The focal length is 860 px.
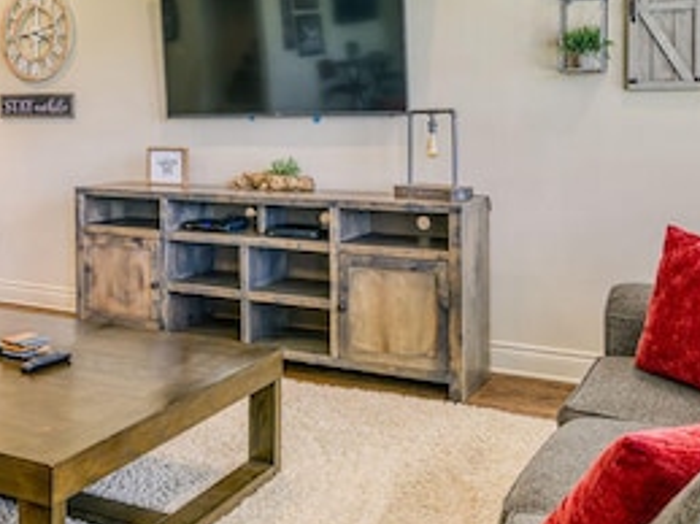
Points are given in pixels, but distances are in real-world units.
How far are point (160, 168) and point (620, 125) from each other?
7.95 feet

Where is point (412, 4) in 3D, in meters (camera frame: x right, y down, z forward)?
(0.29, -1.23, 3.96)

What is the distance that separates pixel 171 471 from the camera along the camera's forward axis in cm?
284

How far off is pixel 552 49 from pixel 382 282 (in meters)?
1.27

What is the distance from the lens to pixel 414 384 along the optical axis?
12.7 ft

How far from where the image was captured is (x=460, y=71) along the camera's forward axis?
12.9 feet

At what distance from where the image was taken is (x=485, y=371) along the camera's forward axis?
12.9ft

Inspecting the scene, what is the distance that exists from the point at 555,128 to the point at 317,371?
5.06 feet

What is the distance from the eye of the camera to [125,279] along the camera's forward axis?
4.33 metres

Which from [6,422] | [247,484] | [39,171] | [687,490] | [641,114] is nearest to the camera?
[687,490]

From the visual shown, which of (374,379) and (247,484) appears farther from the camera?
(374,379)

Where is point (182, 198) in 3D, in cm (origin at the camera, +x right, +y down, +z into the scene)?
(-83, -32, 415)

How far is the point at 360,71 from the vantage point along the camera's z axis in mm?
4018

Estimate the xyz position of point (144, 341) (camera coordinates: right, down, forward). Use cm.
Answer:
(-68, 25, 283)

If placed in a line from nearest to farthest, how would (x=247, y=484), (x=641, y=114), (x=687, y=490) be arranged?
(x=687, y=490)
(x=247, y=484)
(x=641, y=114)

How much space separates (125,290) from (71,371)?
6.14 ft

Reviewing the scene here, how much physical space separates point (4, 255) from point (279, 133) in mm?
2119

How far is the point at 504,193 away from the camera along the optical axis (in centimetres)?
394

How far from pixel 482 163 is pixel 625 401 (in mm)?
1904

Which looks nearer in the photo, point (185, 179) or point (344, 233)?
point (344, 233)

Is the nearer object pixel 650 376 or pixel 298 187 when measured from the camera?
pixel 650 376

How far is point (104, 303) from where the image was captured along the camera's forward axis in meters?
4.42

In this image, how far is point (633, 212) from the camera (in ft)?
12.3
